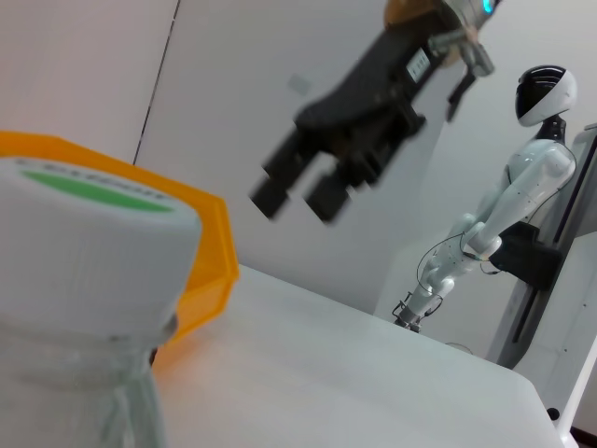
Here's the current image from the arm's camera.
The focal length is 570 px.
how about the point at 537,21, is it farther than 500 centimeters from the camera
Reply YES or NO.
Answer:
NO
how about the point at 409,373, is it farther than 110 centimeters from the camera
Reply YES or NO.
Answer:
NO
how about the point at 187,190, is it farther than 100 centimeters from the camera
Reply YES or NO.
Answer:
NO
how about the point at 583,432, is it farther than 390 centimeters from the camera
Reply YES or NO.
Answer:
NO
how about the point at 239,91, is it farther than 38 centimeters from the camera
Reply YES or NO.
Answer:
YES
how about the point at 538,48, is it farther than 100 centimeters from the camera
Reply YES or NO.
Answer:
YES
